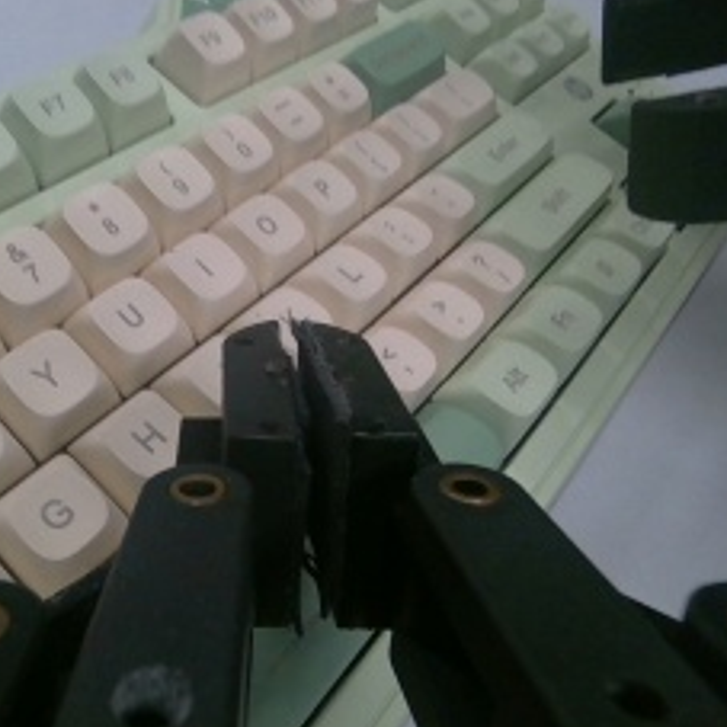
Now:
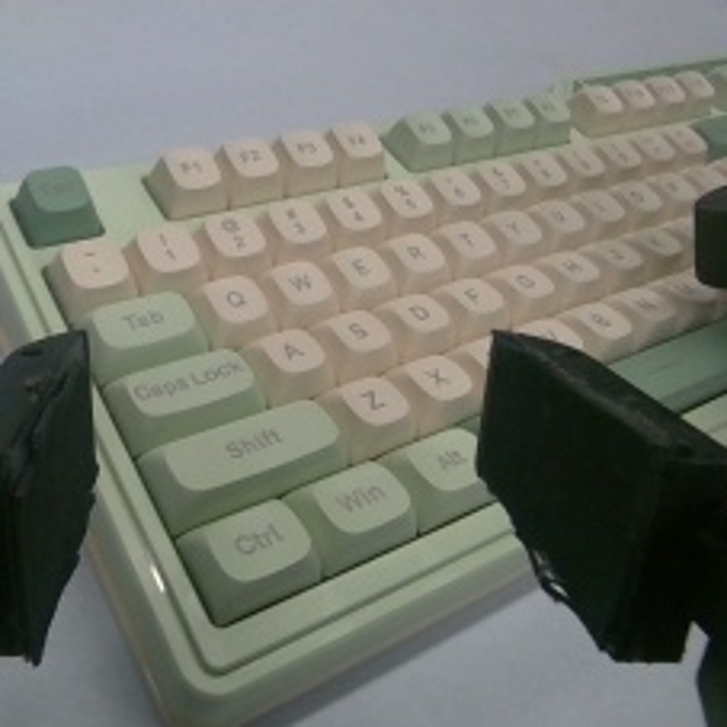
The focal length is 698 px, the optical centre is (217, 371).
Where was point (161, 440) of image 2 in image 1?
out of view
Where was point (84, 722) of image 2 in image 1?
out of view
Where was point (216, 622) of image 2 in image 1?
out of view
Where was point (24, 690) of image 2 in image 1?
out of view
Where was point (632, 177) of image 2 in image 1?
[263, 180]
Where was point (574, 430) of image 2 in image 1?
on the gripper
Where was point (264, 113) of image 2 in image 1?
out of view
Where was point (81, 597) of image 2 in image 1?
out of view
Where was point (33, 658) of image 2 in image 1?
on the gripper
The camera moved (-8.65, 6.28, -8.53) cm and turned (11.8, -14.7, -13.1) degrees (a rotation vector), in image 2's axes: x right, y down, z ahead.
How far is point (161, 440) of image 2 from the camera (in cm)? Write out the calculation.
In image 1: out of view, so can't triangulate
Depth ~ 14.1 cm
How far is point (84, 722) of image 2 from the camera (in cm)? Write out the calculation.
In image 1: out of view, so can't triangulate
Depth ~ 12.8 cm
